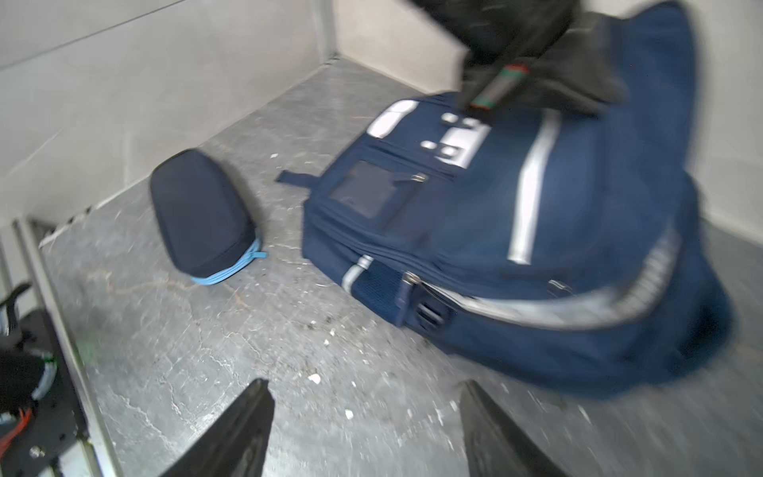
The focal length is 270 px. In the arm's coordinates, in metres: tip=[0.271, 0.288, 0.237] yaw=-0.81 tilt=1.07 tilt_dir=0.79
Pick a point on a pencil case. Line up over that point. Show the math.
Pencil case: pixel (202, 215)
Where the gripper would land: (380, 422)
Offset right in the picture ≈ -0.253 m
Offset up in the picture ≈ 0.229 m
Picture right, in the arm's axes = (cos(yaw), sin(yaw)) = (cos(-0.81), sin(-0.81)) = (0.689, -0.724)
Picture up, in the arm's axes = (-sin(yaw), cos(yaw)) = (0.724, 0.689)
Move = offset right · picture right + offset up · picture up = -0.253 · (0.689, -0.724) + 0.229 · (0.724, 0.689) = (-0.009, 0.341) m
Target = tip + move = (0.271, 0.288) + (-0.009, 0.341) = (0.262, 0.629) m
Length of the move = √((-0.009)² + 0.341²) = 0.341 m
Lined up before moving (within 0.02 m)? 0.341 ≥ 0.02, so no
